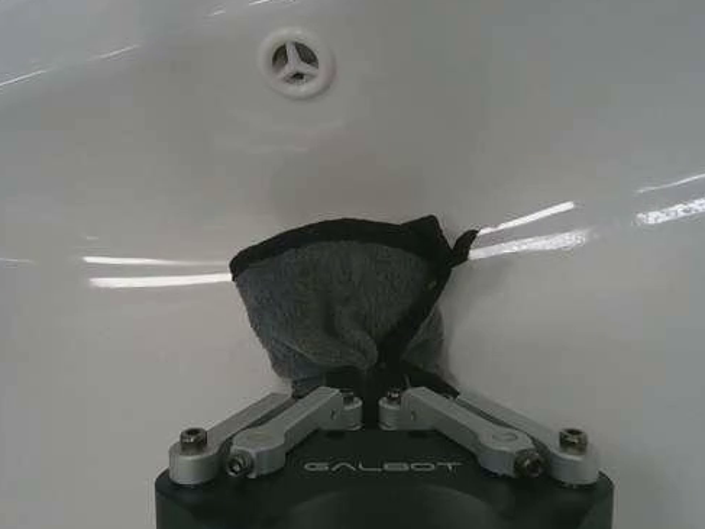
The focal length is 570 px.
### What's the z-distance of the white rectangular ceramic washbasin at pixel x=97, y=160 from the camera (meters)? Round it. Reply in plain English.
That's 0.26 m.

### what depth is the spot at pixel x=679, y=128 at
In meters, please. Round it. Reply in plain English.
Estimated at 0.20 m.

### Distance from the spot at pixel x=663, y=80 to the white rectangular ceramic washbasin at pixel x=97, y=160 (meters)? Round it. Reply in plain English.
I get 0.24 m.

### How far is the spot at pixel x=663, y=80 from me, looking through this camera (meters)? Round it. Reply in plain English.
Roughly 0.20 m from the viewpoint.

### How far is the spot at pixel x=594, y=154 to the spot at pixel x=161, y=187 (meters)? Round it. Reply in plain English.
Just about 0.19 m.

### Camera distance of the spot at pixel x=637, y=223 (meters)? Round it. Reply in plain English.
It's about 0.21 m away.

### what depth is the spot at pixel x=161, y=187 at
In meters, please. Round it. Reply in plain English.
Estimated at 0.26 m.

